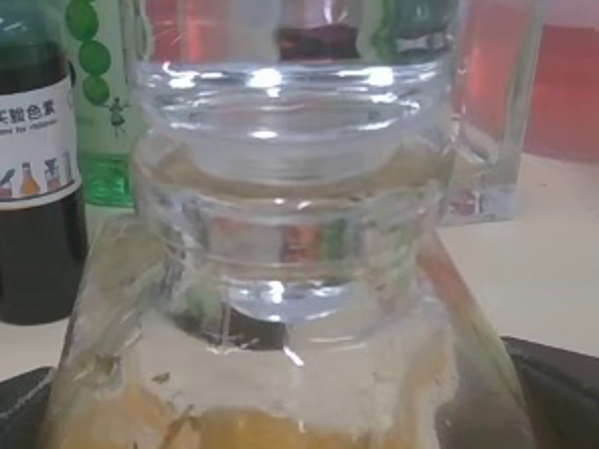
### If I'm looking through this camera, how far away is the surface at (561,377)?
About 8.1 cm

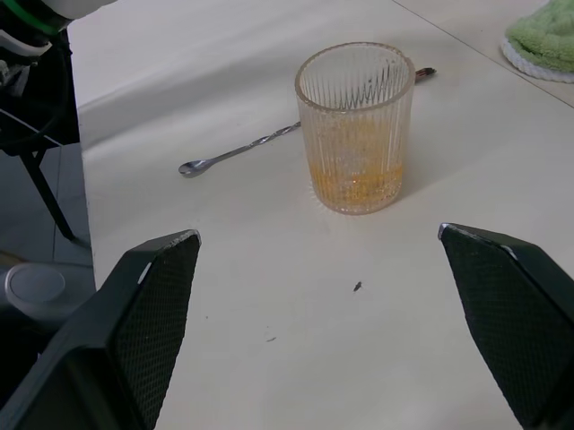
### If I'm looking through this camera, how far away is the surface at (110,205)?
About 29.6 cm

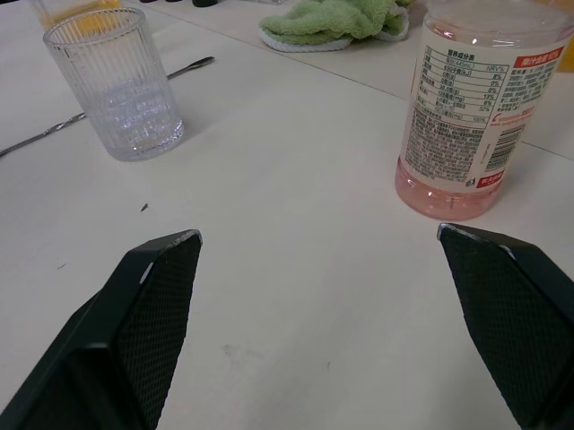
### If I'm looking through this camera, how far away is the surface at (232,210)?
About 23.2 cm

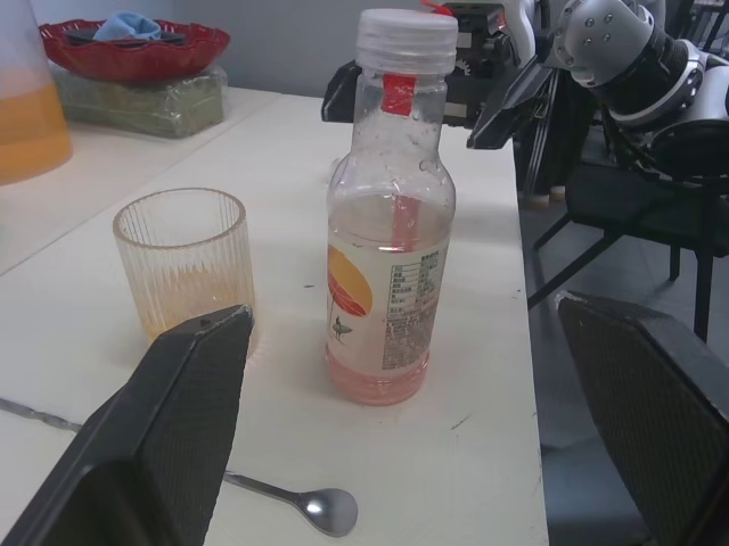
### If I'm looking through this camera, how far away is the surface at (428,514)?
About 21.1 cm

